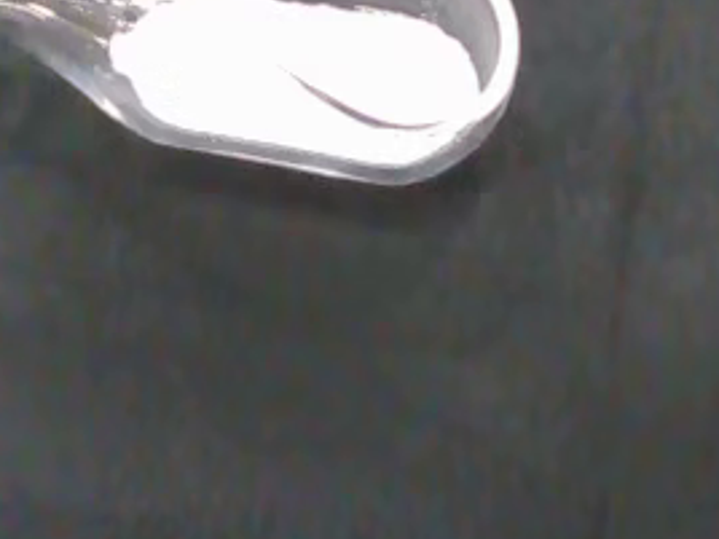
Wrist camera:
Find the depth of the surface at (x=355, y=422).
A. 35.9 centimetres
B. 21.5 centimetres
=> B. 21.5 centimetres
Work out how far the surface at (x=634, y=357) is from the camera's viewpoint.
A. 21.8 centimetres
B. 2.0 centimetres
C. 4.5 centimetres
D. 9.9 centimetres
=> A. 21.8 centimetres
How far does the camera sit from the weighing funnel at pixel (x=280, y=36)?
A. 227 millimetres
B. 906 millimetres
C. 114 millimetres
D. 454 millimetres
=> A. 227 millimetres
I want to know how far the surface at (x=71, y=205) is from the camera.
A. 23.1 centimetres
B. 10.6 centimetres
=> A. 23.1 centimetres
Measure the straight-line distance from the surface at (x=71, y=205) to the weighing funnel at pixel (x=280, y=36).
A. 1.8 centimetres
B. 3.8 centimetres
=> B. 3.8 centimetres
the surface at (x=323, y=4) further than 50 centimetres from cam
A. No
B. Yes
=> A. No
